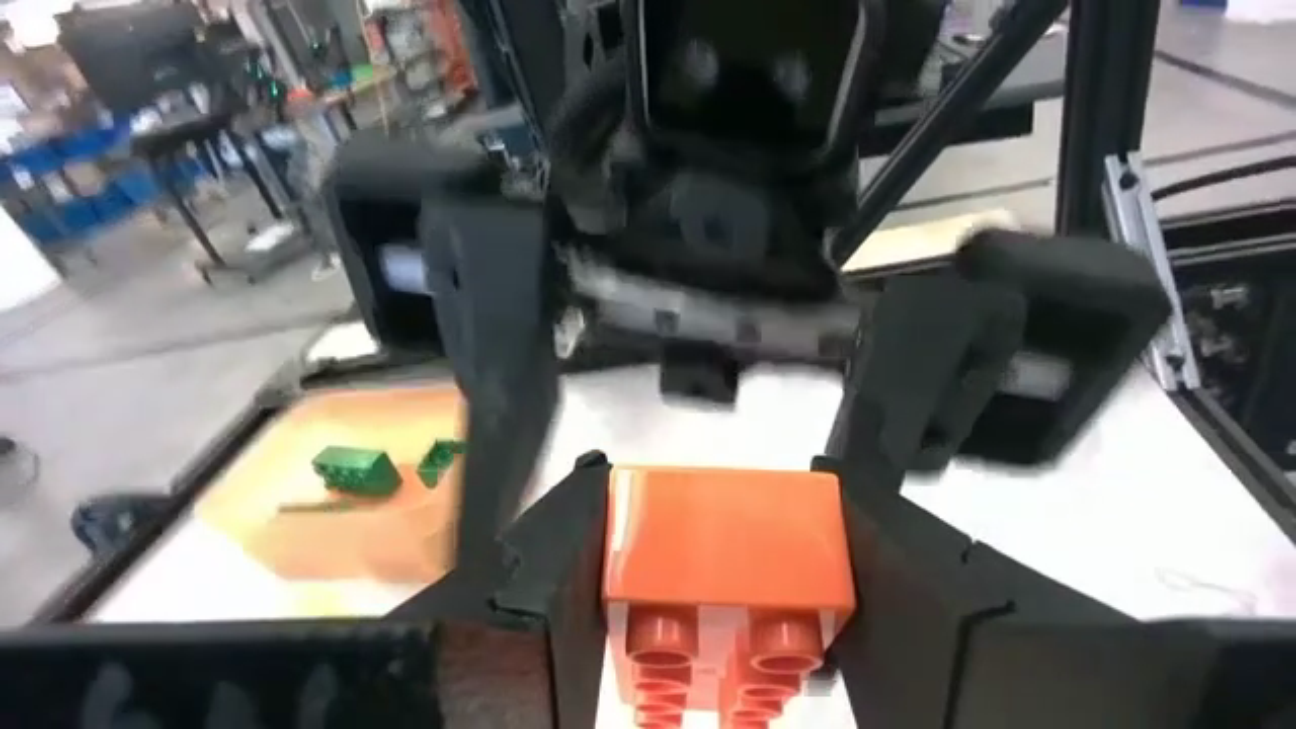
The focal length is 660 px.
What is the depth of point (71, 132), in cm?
436.0
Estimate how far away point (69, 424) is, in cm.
282.5
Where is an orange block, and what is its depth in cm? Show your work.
Position in the image: (725, 555)
Endpoints: (604, 598), (853, 598)
Size in the image = 853 − 604 = 249 px
Actual size ≈ 3.0 cm
Distance from the camera = focal length × actual size ÷ size in the image = 660 × 3.0 ÷ 249 = 8.0 cm
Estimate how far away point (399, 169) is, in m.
0.140
